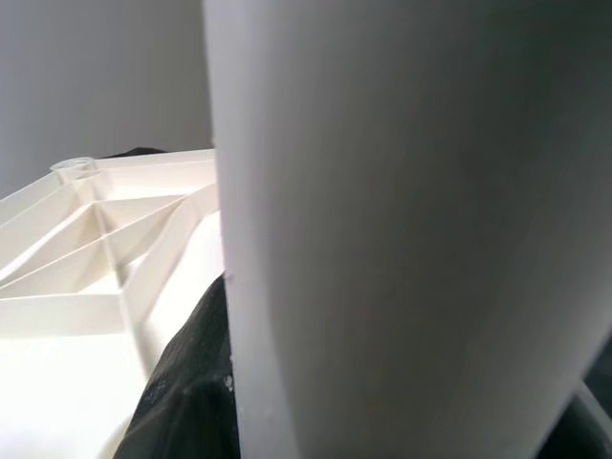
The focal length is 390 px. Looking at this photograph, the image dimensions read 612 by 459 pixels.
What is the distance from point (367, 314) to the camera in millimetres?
60

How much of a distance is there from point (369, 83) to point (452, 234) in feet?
0.080

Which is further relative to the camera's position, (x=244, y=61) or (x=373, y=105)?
(x=244, y=61)

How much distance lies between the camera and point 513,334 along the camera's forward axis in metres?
0.060

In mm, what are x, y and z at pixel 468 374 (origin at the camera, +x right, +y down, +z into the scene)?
(26, 24, 63)

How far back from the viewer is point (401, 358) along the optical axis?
62 millimetres

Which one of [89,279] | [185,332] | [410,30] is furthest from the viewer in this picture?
[89,279]

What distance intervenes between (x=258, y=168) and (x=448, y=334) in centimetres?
4.0

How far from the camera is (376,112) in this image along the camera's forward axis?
0.176 ft

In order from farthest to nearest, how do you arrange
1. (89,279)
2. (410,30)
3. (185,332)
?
1. (89,279)
2. (185,332)
3. (410,30)

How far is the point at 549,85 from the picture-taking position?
5.0 centimetres

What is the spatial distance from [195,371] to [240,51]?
0.063m

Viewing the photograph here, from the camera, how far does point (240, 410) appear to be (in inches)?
2.58

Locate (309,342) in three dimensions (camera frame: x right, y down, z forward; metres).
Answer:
(0.000, 0.019, 0.064)

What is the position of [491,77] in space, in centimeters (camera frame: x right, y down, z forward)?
(2.4, -1.9, 5.0)

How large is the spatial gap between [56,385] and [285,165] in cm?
22.0

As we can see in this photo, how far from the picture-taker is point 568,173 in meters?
0.053

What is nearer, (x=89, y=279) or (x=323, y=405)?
(x=323, y=405)

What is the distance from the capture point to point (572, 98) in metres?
0.051

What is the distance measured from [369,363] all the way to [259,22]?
6.0 cm

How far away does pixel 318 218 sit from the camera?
5.9 centimetres

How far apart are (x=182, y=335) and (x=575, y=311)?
6.7 centimetres

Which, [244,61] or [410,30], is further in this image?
[244,61]
